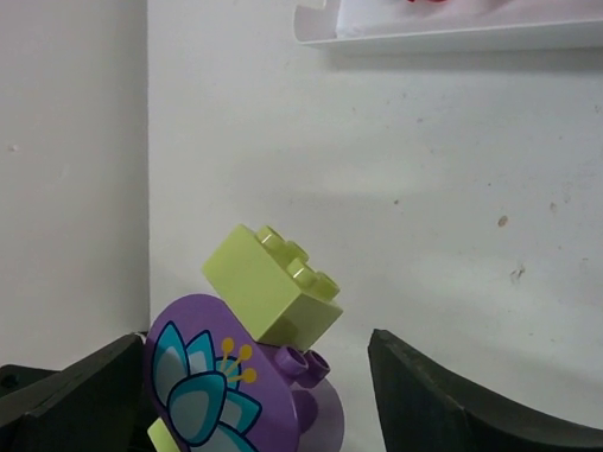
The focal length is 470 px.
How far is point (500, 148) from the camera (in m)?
0.230
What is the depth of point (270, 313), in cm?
12.9
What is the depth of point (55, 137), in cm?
64.8
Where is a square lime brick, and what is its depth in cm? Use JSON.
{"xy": [259, 272], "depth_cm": 13.4}
